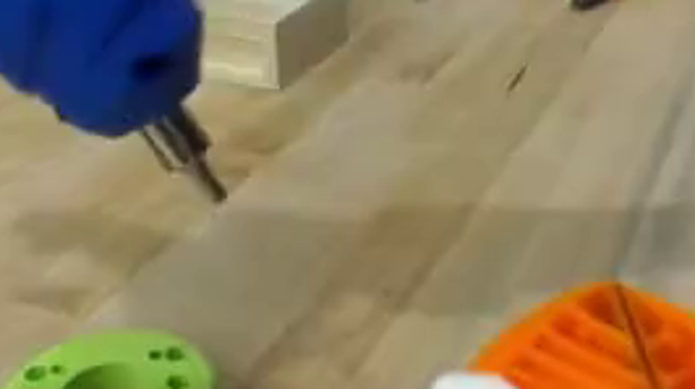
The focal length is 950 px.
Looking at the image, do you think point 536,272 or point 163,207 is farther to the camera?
point 163,207

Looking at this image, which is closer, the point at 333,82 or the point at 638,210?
the point at 638,210

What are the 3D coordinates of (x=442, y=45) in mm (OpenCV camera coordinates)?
(76, -117, 757)

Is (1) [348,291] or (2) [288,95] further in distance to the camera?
(2) [288,95]

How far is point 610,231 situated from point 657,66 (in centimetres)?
24.3

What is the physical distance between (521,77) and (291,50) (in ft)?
0.558

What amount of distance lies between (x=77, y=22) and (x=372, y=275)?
1.097 feet

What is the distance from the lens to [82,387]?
0.399 meters

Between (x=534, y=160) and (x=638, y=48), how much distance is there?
0.692 feet

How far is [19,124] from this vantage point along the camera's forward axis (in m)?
0.649

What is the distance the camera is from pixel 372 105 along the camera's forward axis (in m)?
0.664

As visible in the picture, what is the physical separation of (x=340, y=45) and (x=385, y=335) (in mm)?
360

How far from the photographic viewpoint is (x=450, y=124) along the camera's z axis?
63.8 centimetres

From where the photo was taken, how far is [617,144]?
608 mm

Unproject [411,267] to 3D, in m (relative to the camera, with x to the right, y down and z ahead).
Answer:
(0.034, 0.038, 0.495)

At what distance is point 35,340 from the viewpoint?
1.476ft

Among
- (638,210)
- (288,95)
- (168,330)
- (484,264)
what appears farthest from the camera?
(288,95)

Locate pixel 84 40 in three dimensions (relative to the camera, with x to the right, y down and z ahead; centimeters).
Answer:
(-4.6, -2.7, 17.1)

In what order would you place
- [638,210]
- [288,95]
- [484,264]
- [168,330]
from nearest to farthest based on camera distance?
1. [168,330]
2. [484,264]
3. [638,210]
4. [288,95]

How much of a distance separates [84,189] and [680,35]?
1.586 feet

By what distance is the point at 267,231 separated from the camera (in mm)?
527

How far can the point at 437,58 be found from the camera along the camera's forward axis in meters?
0.736

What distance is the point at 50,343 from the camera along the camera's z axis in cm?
44.8
